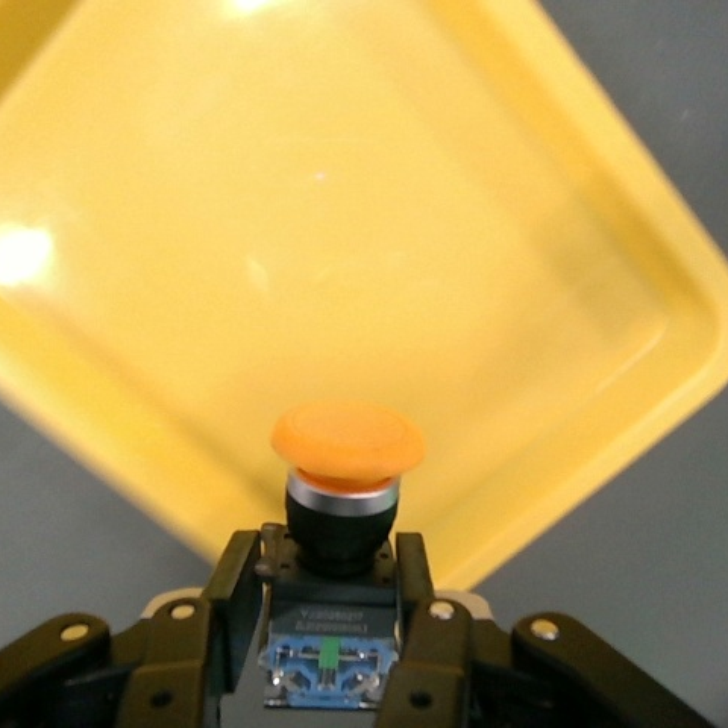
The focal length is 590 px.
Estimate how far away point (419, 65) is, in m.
0.249
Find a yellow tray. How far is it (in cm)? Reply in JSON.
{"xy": [178, 220], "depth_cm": 26.5}
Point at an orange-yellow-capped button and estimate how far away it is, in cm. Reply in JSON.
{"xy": [351, 446], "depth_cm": 14.4}
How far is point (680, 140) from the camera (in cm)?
26.5
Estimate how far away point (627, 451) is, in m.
0.279
